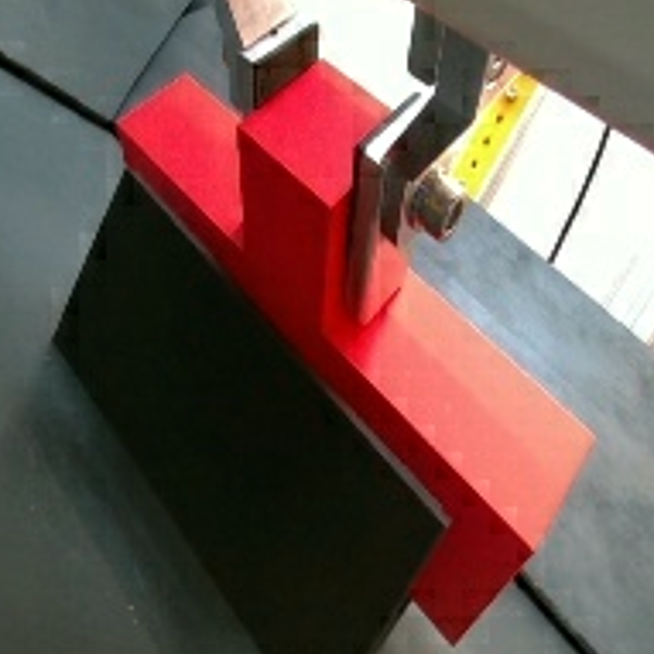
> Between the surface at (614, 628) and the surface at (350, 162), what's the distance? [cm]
29.5cm
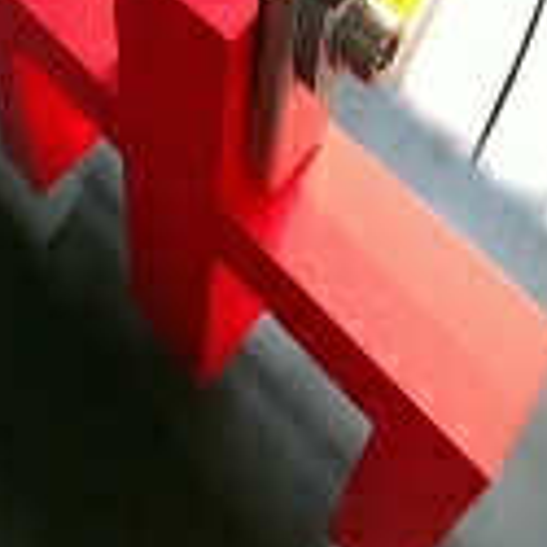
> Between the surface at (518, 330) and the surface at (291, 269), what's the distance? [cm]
4.4cm
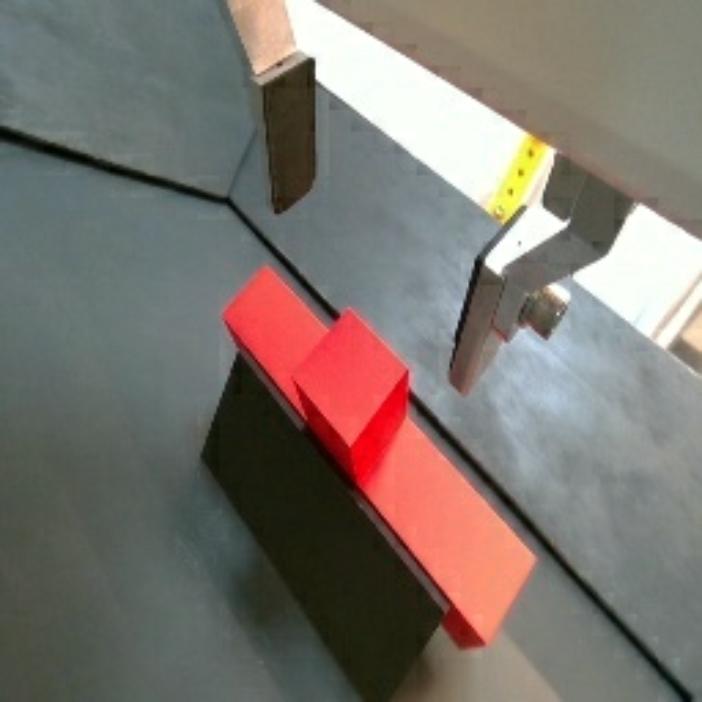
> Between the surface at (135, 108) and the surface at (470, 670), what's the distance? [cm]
44.6cm
